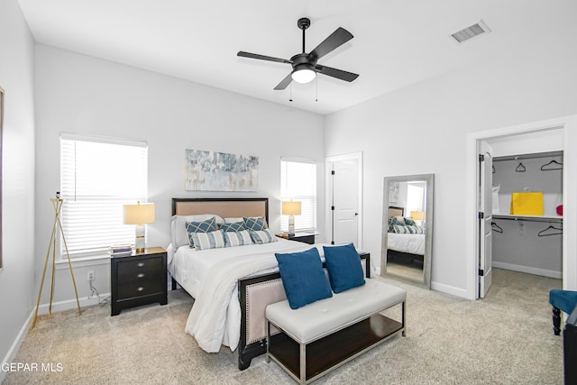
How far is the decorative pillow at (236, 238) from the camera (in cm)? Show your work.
Edge pixels: (224, 241), (251, 238)
Real size: about 37.1 cm
Size in pixels = sqrt((251 - 224)^2 + (241 - 238)^2) = 27 px
Focal length: about 280 px
Distance = focal length * real size / size in pixels = 280 * 37.1 / 27 = 384.7 cm
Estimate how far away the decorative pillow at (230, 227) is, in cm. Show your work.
Edge pixels: (219, 228), (245, 225)
Real size: about 38.9 cm
Size in pixels = sqrt((245 - 219)^2 + (228 - 225)^2) = 26 px
Distance = focal length * real size / size in pixels = 280 * 38.9 / 26 = 418.9 cm
